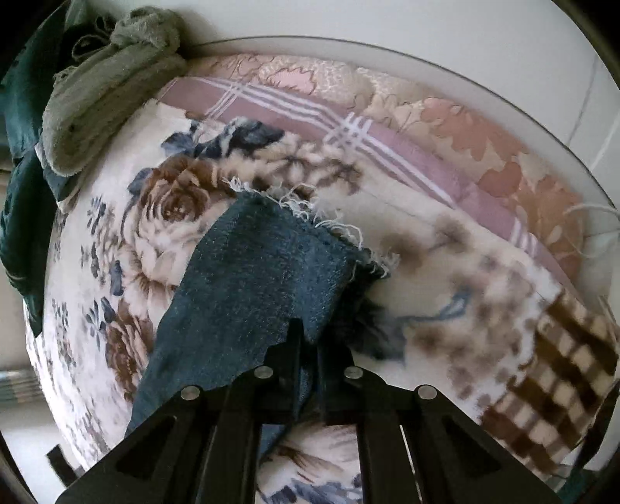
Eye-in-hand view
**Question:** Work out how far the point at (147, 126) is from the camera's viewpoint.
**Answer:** Around 9 in.

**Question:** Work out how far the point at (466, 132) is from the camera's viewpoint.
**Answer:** Around 6 in.

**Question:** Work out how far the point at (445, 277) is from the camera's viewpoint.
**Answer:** Around 5 in.

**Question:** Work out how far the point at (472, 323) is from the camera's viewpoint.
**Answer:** Around 5 in.

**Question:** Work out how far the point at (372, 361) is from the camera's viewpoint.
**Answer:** Around 5 in.

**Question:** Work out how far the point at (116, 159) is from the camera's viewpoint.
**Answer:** Around 9 in.

